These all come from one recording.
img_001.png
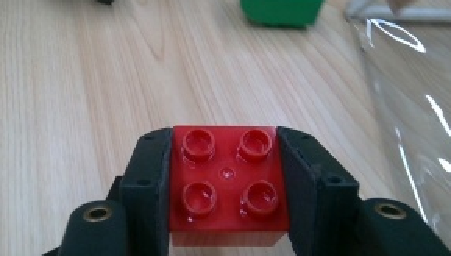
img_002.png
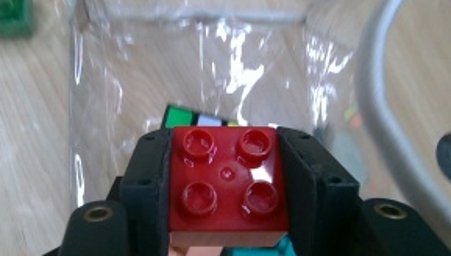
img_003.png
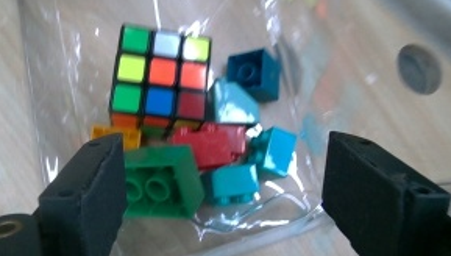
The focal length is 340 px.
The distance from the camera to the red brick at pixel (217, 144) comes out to 22.2 cm.
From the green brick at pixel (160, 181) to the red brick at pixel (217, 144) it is 6.3 cm.
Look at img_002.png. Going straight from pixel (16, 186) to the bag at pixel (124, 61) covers 11.9 cm.
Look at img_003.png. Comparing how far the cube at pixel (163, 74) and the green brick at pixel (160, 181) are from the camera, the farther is the cube.
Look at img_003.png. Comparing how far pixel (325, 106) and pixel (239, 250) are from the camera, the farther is pixel (325, 106).
